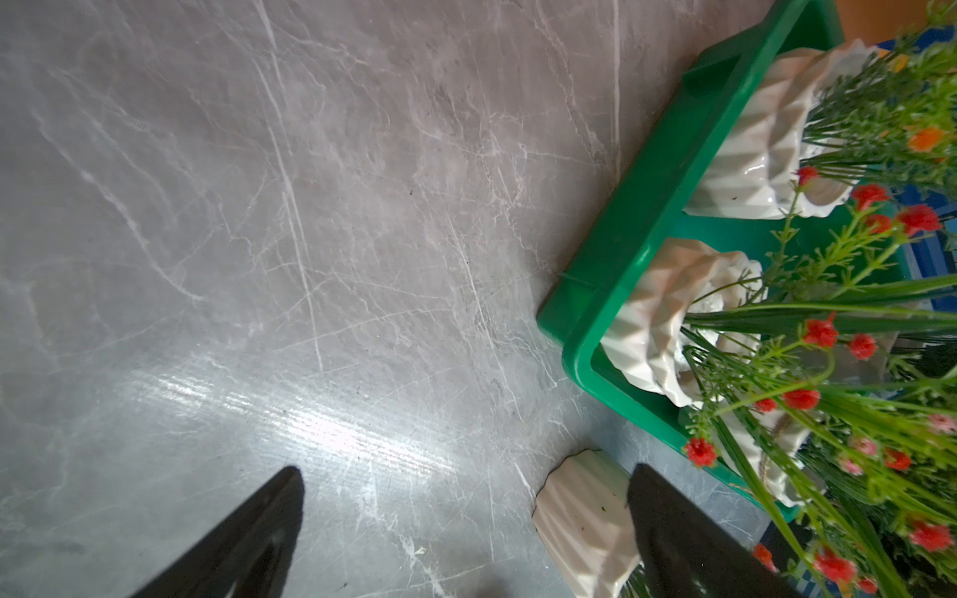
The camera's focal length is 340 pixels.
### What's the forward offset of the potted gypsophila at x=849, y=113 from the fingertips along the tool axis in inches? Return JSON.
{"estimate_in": 4.4}

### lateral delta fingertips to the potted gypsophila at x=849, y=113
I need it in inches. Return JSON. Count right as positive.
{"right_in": 7.0}

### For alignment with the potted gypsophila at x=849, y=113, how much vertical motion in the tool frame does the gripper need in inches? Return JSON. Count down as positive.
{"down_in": -3.5}

